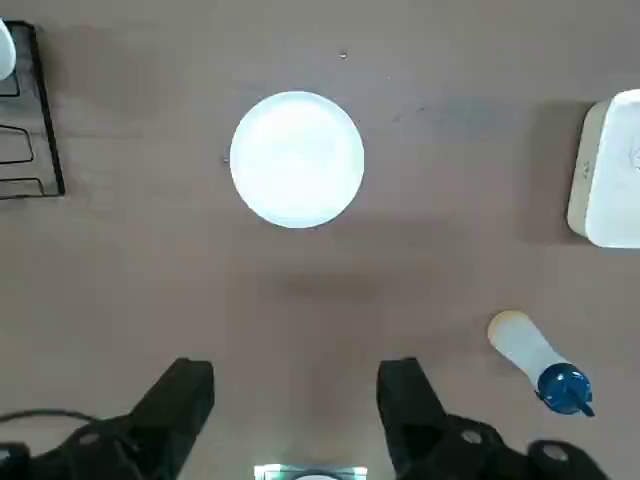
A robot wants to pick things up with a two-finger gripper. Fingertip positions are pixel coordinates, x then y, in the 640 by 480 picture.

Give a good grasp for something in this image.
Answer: [[534, 405], [586, 364]]

